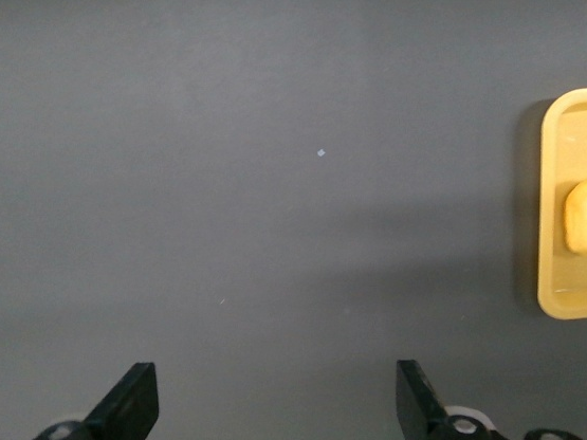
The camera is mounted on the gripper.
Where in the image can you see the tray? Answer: <554, 186>
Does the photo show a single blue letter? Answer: No.
